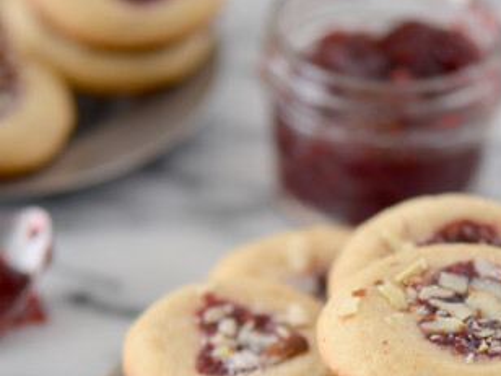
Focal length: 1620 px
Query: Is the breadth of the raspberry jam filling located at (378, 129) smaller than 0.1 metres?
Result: yep
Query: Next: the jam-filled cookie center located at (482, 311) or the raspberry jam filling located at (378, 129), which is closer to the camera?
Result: the jam-filled cookie center
